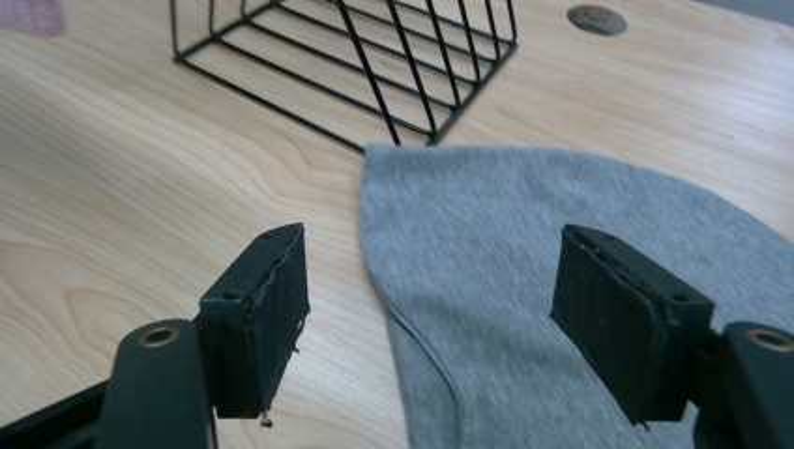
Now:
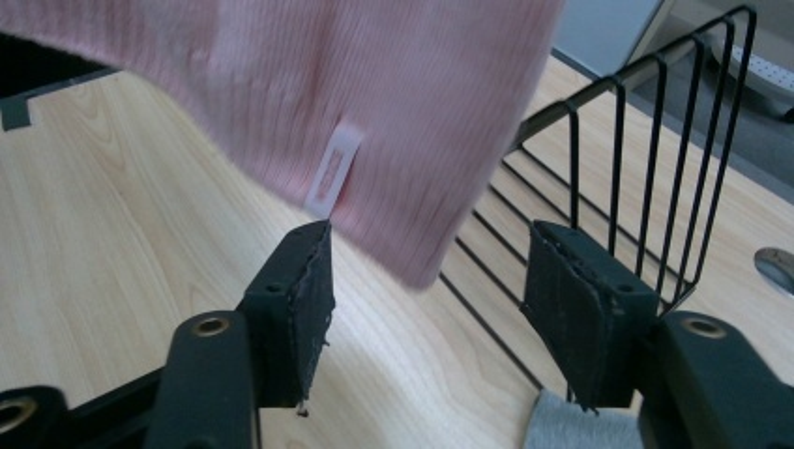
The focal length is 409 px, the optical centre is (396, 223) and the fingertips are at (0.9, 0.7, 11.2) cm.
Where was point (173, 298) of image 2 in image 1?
out of view
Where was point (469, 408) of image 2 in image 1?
[298, 198]
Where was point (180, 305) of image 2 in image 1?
out of view
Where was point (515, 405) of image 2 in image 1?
[350, 180]
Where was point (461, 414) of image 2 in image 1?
[290, 205]
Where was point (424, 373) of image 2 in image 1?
[240, 182]
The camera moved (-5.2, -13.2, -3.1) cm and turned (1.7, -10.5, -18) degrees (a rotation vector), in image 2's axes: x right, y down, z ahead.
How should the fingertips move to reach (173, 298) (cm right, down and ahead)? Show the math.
In image 1: out of view, so can't triangulate
Estimated depth: about 28.2 cm
Right of the camera = (x - centre x) * depth / focal length = (173 - 396) * 28.2 / 409 = -15.4 cm
Down from the camera = (y - centre y) * depth / focal length = (298 - 223) * 28.2 / 409 = 5.2 cm
From the fingertips = (right, down, depth) - fingertips = (-15.4, 5.2, 28.2) - (0.9, 0.7, 11.2) = (-16.3, 4.5, 17.0) cm
If I closed now, would that point be between the fingertips? no
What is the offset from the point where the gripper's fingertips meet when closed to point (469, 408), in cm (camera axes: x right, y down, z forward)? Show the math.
In image 1: (298, 198)
Lens distortion: small
With the camera's turn undone = (298, 198) rotated by (-1.7, 10.5, 18) degrees = (384, 194)
Shift in y = 194 - 408 = -214 px
Pixels from centre = 194 - 223 = -29 px
Depth = (focal length * move down - pixels from centre * move ahead) / shift = (409 * (-13.2) - (-29) * (-3.1)) / (-214) = (-5398.8 - 89.9) / (-214) = -5488.7 / (-214) = 25.6 cm
Right of the camera = (x - centre x) * depth / focal length = (469 - 396) * 25.6 / 409 = 4.6 cm
Down from the camera = (y - centre y) * depth / focal length = (408 - 223) * 25.6 / 409 = 11.6 cm
From the fingertips = (right, down, depth) - fingertips = (4.6, 11.6, 25.6) - (0.9, 0.7, 11.2) = (3.7, 10.9, 14.4) cm
If I closed now, would that point be between the fingertips? no
